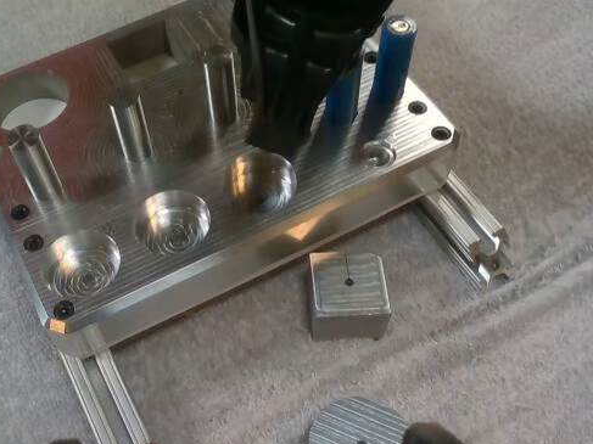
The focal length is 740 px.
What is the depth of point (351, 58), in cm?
28.5
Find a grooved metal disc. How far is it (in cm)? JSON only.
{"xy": [356, 434], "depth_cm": 35.5}
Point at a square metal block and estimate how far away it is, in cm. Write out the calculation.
Location: (347, 298)
Endpoints: (349, 254), (350, 337)
Span in the image = √((350 − 349)² + (337 − 254)²) = 83 px
True span ≈ 4.5 cm
Depth = focal length × true span / span in the image = 740 × 4.5 / 83 = 40.1 cm
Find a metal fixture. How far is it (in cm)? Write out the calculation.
Location: (462, 224)
Endpoints: (435, 192), (506, 277)
Span in the image = √((506 − 435)² + (277 − 192)²) = 111 px
True span ≈ 6.2 cm
Depth = focal length × true span / span in the image = 740 × 6.2 / 111 = 41.3 cm
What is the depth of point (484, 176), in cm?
46.1
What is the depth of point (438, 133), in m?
0.414
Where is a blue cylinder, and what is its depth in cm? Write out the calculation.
Location: (400, 29)
Endpoints: (384, 104), (402, 16)
Span in the image = √((402 − 384)² + (104 − 16)²) = 90 px
True span ≈ 5.0 cm
Depth = focal length × true span / span in the image = 740 × 5.0 / 90 = 41.1 cm
